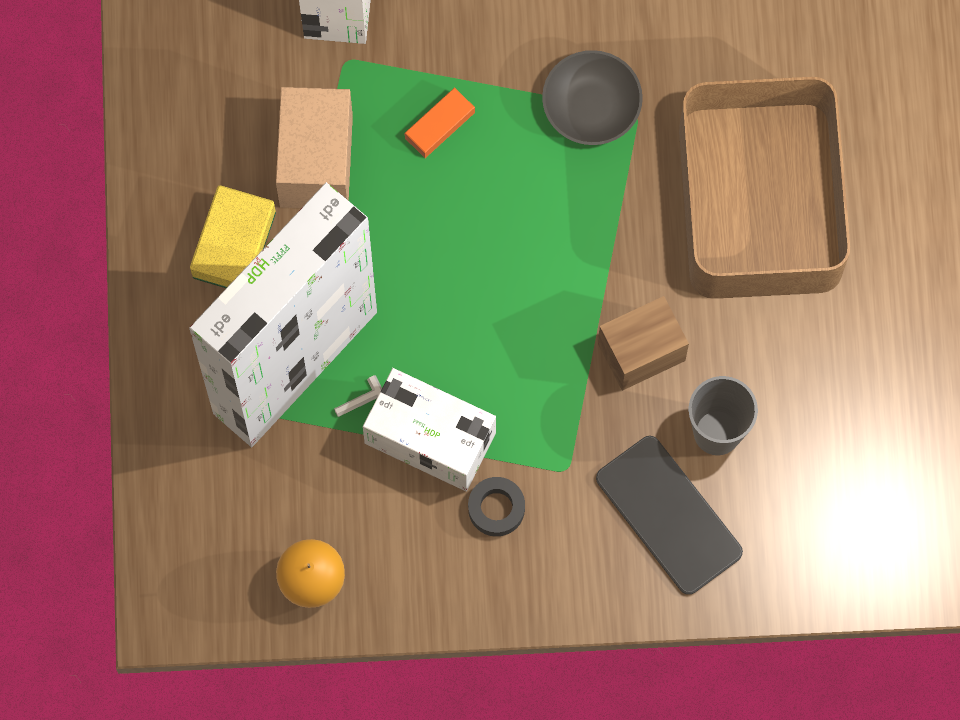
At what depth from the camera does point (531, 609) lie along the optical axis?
11.842 ft

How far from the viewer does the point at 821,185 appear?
3.723 metres

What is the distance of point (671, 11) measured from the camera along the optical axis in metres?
3.776

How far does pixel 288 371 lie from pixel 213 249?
7.43 inches

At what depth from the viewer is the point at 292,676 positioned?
4.212 metres

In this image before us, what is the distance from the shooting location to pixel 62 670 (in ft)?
13.825

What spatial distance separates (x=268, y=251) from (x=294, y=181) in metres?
0.278

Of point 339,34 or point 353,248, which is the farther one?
point 339,34

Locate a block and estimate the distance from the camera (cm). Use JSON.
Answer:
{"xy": [439, 122], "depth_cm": 372.3}

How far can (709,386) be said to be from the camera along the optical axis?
3589mm

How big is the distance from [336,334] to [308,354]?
0.165ft

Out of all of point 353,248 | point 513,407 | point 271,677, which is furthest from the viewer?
point 271,677

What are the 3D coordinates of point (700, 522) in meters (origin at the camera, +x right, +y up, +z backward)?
(0.219, -0.161, -3.624)

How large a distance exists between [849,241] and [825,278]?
47 millimetres

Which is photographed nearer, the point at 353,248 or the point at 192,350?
the point at 353,248

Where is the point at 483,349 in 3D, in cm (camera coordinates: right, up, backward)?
(0.4, 1.1, -367.9)

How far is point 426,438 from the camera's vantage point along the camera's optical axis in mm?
3582

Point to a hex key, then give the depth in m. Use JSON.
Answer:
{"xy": [361, 398], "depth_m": 3.657}

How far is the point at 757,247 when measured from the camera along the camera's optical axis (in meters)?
3.705
